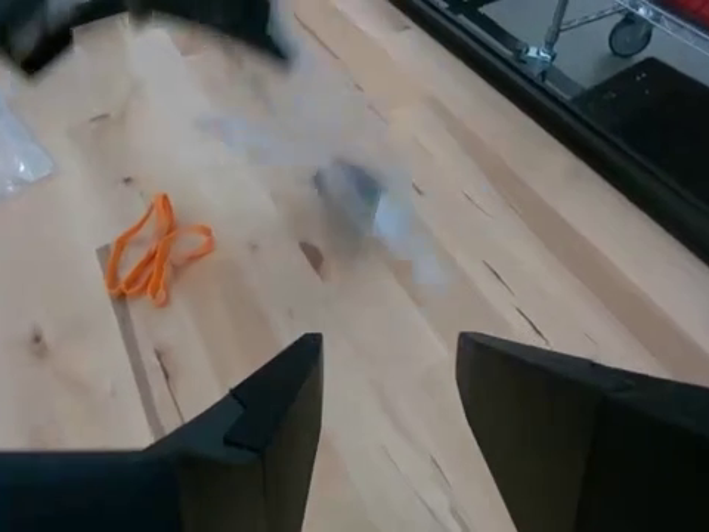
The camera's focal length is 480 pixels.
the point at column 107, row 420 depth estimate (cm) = 27
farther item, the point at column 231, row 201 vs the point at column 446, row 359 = point at column 231, row 201
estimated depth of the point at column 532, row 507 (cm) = 8
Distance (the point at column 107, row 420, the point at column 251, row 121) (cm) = 27
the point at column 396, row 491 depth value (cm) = 25
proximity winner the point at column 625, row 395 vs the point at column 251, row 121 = point at column 625, row 395
